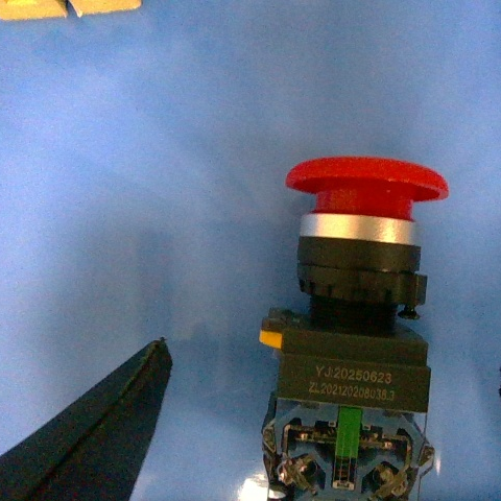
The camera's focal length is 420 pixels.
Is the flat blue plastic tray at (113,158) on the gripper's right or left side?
Left
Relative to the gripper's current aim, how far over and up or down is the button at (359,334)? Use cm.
Right by 0.5 cm, up by 1.2 cm
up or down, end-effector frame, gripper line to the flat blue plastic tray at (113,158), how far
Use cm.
Up by 3.3 cm
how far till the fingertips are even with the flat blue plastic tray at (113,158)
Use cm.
4.6 cm
